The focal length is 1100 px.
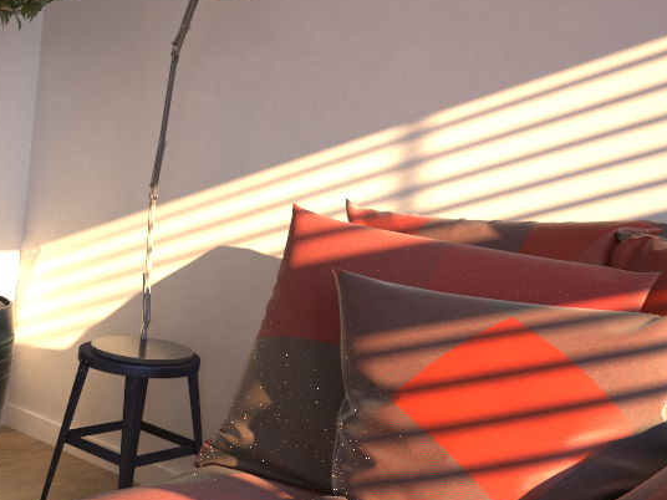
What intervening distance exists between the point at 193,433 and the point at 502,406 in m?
1.65

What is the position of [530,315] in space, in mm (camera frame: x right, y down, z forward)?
(334, 111, 1927)

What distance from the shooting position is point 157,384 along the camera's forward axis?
10.9 ft

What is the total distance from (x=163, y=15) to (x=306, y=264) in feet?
4.52

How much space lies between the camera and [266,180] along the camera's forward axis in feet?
10.0

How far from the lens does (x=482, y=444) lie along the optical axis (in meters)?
1.72

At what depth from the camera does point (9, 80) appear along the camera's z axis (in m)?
3.55

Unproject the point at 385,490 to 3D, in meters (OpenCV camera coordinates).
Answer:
(0.08, 0.37, 1.71)

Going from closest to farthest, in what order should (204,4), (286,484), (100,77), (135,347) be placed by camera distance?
(286,484), (135,347), (204,4), (100,77)

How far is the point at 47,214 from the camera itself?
3.62 meters

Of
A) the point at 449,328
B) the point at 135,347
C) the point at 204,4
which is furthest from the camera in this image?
the point at 204,4

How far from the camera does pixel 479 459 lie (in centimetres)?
170

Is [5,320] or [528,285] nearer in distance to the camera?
[528,285]

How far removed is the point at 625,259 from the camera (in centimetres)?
222

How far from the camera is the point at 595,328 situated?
191 cm

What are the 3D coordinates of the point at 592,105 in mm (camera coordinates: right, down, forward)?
(570, -321, 2506)

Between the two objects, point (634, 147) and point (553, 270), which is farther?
point (634, 147)

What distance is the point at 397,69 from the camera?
280cm

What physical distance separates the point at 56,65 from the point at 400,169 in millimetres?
1398

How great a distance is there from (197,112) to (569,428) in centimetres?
179

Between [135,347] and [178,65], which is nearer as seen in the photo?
[135,347]

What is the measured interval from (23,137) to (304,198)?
1190mm

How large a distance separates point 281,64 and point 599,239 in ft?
3.65
